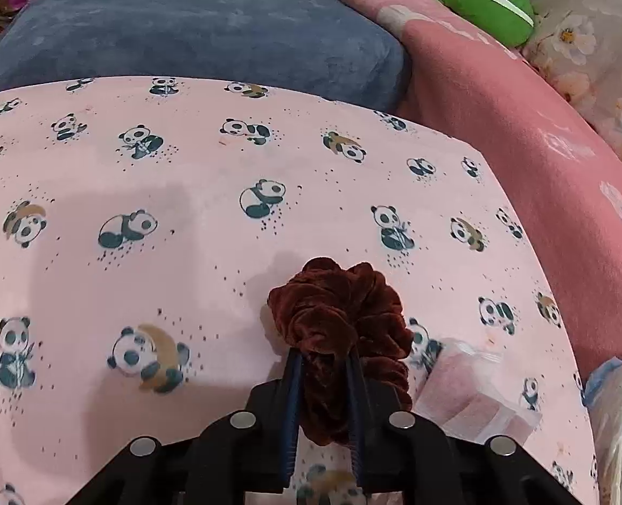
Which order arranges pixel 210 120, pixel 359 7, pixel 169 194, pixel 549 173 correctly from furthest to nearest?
pixel 359 7
pixel 549 173
pixel 210 120
pixel 169 194

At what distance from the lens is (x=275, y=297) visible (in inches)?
5.31

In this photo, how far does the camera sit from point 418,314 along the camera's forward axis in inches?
7.16

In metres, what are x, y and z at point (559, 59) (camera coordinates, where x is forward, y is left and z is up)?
(0.705, -0.789, 0.642)

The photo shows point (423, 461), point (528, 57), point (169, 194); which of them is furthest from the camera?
point (528, 57)

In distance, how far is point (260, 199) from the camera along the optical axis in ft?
0.630

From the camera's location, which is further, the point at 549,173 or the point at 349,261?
the point at 549,173

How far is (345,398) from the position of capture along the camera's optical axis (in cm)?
10.3

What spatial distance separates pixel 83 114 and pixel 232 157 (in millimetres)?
133

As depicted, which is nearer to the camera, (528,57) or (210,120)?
(210,120)

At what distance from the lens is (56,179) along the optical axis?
6.28 inches

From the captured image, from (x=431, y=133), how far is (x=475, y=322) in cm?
21.2

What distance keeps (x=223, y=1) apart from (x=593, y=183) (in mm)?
651

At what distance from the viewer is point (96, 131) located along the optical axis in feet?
0.617

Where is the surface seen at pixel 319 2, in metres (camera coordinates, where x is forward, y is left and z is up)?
(0.547, -0.012, 0.521)

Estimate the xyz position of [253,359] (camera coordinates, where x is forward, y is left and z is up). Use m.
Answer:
(0.142, 0.026, -0.048)

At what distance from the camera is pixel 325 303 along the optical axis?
0.421 feet

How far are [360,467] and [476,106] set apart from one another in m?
0.520

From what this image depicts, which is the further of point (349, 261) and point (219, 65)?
point (219, 65)

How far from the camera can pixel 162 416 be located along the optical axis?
116 millimetres

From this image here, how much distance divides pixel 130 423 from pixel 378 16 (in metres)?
0.730

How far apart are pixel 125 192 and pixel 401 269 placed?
0.561 ft

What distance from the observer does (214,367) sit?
135mm
